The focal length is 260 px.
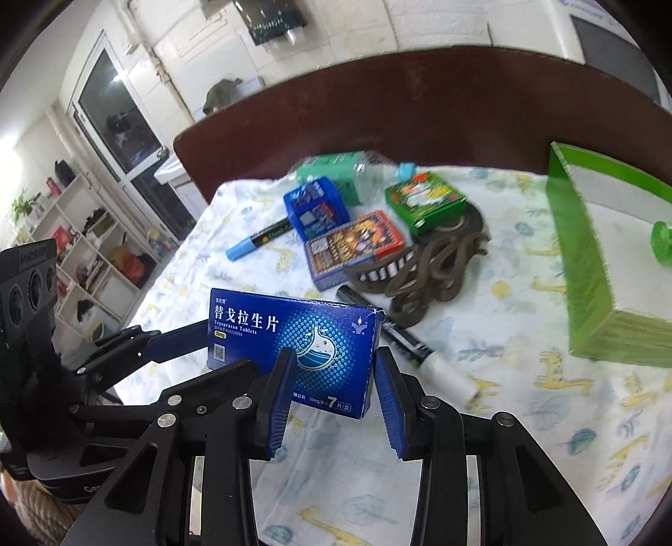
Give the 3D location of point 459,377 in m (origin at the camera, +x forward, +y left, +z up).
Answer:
(0.139, -0.077, -0.055)

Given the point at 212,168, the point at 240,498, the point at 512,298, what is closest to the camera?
the point at 240,498

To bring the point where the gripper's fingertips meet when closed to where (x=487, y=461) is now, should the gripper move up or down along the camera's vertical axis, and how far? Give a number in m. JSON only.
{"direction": "down", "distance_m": 0.017}

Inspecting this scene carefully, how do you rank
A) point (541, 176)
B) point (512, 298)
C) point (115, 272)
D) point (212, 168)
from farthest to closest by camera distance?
point (115, 272)
point (212, 168)
point (541, 176)
point (512, 298)

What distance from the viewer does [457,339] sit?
0.549ft

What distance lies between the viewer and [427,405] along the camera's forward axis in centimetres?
7.5

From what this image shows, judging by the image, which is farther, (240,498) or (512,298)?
(512,298)

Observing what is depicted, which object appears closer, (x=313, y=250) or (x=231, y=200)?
(x=313, y=250)

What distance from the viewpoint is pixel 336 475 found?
0.135m

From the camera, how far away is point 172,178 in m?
0.684

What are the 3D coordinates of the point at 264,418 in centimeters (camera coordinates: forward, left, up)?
(7.3, 2.2, -4.2)

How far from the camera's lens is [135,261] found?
1693mm

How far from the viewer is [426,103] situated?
0.207m

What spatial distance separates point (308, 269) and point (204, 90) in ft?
3.209

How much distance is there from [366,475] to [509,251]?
8.32 inches

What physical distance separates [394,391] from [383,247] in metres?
0.153

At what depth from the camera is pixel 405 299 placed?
0.178 meters

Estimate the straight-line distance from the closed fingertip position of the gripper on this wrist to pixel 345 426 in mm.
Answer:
62

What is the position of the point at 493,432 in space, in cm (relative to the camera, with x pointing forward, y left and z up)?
(6.0, -5.0, -4.5)

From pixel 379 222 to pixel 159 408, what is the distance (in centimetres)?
22.7

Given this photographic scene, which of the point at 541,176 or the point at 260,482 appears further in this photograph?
the point at 541,176

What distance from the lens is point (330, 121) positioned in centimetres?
26.4

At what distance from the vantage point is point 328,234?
25.2cm

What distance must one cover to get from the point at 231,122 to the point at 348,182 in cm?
21.2

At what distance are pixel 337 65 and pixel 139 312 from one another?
445mm

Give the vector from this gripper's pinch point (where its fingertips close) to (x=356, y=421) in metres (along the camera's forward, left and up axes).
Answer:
(0.026, -0.014, -0.053)

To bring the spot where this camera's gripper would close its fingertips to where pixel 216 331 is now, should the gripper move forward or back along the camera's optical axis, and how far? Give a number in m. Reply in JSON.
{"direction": "forward", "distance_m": 0.022}
